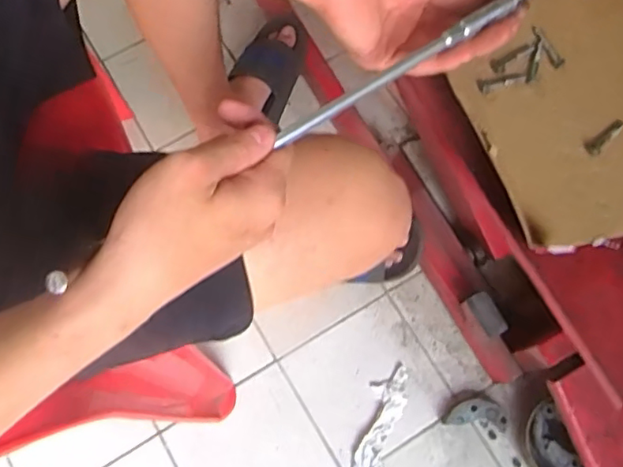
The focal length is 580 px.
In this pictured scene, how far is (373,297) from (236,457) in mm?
303

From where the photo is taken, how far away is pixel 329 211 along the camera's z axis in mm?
392

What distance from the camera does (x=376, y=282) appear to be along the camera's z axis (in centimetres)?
86.9

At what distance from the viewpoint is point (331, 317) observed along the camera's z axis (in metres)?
0.866

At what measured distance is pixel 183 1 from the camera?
701 mm

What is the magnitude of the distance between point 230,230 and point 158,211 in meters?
0.036

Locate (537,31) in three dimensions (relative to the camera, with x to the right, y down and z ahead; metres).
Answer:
(0.186, -0.167, 0.482)

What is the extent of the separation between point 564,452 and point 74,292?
74.0cm

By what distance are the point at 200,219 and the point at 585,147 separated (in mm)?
327

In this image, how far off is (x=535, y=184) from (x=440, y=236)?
1.325ft

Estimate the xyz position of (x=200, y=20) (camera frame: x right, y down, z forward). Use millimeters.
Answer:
(-136, -262, 719)

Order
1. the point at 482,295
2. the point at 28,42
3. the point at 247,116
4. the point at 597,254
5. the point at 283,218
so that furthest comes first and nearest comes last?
the point at 482,295 → the point at 28,42 → the point at 597,254 → the point at 283,218 → the point at 247,116

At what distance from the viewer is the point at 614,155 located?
0.450 m

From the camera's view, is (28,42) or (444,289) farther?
(444,289)

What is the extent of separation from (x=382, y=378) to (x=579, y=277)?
47.2 centimetres

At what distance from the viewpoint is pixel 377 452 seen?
81.6cm

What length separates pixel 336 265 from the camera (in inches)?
16.02

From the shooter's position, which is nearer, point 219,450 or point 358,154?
point 358,154

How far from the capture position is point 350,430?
2.731 ft

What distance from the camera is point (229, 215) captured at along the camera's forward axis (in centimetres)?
28.1

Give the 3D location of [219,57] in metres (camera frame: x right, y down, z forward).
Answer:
(-0.118, -0.227, 0.753)

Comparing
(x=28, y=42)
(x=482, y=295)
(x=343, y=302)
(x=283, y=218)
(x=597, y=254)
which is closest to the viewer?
(x=283, y=218)

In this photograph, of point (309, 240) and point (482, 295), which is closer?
point (309, 240)
